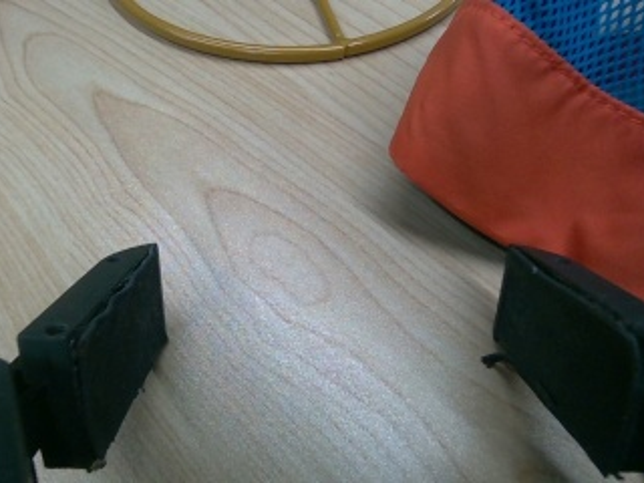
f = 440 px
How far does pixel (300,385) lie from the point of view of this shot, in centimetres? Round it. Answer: 10 centimeters
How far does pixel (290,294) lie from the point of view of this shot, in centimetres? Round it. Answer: 11 centimeters
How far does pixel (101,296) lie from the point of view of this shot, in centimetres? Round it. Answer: 7 centimeters
